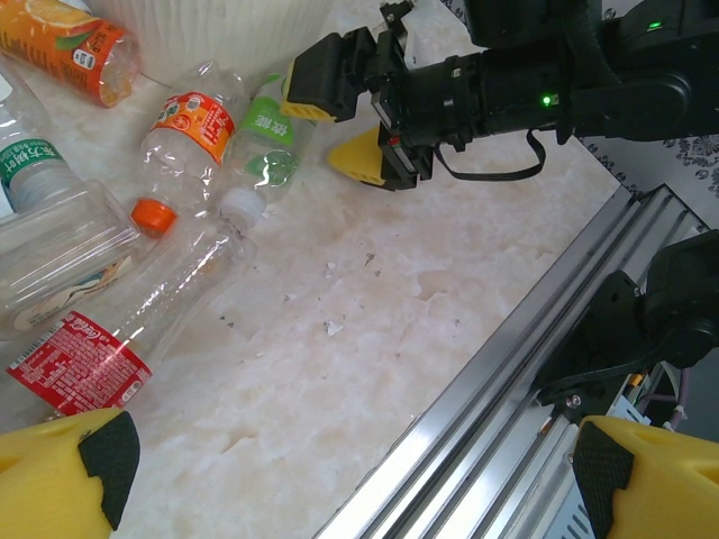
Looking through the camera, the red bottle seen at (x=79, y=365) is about 0.24 meters away.
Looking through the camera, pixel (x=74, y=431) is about 0.08 meters away.
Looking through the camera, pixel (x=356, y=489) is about 0.32 meters away.
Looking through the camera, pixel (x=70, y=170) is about 0.31 meters away.
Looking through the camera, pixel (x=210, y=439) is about 0.30 meters away.
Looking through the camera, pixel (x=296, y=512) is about 0.30 meters away.
